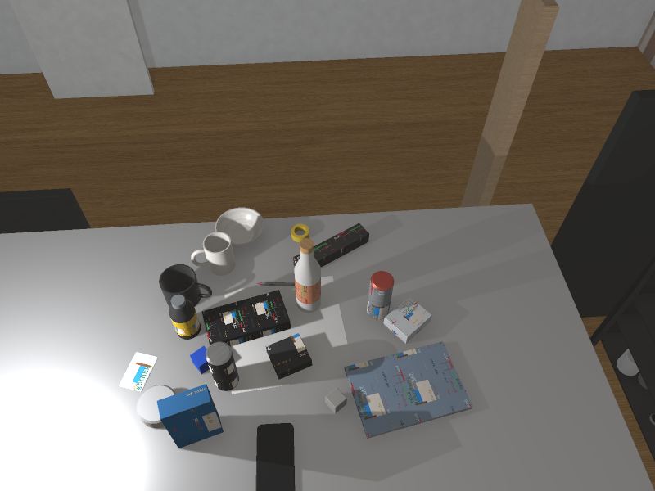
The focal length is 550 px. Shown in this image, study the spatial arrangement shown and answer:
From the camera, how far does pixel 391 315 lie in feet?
4.207

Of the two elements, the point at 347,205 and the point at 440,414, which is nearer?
the point at 440,414

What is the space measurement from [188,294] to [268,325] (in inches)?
7.97

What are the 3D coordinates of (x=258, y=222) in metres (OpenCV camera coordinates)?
(-0.186, -0.063, 1.468)

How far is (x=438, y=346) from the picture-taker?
1.254m

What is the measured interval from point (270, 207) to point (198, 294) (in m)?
1.504

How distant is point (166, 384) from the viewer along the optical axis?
1.205 meters

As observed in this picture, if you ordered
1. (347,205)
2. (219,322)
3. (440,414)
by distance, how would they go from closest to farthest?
(440,414) → (219,322) → (347,205)

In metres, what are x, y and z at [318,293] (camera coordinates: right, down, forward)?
(-0.022, 0.112, 1.273)

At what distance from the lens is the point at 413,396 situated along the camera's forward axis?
1.179m

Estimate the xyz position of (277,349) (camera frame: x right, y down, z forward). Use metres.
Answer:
(-0.113, 0.235, 1.227)

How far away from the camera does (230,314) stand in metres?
1.273

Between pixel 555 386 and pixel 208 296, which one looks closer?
pixel 555 386

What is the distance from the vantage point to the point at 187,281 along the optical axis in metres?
1.366

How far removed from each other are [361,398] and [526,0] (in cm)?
144.9

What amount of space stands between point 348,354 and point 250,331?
231mm

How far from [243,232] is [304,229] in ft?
0.543

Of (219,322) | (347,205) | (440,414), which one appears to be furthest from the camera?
(347,205)

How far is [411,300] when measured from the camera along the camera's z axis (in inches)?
51.49

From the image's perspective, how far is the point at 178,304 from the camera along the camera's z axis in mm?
1186

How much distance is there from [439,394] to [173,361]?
23.46 inches

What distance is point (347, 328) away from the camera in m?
1.295

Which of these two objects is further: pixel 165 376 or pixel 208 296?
pixel 208 296
